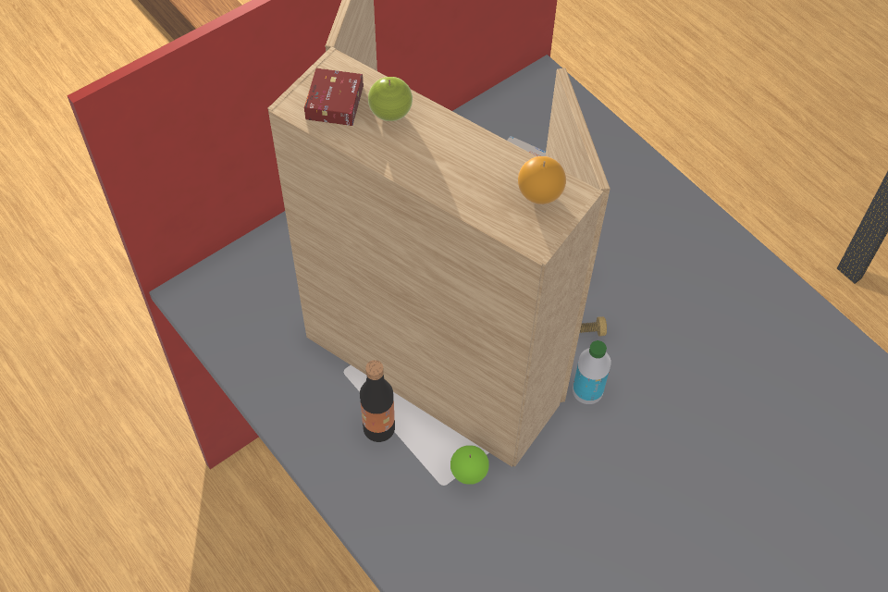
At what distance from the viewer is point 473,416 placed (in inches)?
83.39

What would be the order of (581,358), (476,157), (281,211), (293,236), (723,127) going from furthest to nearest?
(723,127)
(281,211)
(581,358)
(293,236)
(476,157)

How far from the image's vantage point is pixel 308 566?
9.665 ft

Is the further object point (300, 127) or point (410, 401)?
point (410, 401)

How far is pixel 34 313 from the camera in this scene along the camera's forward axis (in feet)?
10.943

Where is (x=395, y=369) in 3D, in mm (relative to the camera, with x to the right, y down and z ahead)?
(-89, 135, 2174)

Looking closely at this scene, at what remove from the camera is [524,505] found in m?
2.136

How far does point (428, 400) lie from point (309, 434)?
9.19 inches

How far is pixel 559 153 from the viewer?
6.212 ft

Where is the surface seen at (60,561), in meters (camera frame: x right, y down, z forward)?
(-0.957, 0.662, 2.946)

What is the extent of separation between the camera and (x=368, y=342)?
2.159m

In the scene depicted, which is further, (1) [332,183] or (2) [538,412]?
(2) [538,412]

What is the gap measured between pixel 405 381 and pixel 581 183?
645 mm

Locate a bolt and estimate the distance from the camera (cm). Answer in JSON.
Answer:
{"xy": [596, 326], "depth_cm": 231.1}

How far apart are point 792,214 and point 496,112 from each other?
131.6cm

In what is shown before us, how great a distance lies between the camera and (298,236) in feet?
6.602

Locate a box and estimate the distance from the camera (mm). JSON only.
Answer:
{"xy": [334, 96], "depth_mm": 1741}

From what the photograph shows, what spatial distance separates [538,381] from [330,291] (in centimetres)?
41.0

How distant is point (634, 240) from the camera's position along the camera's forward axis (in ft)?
8.060
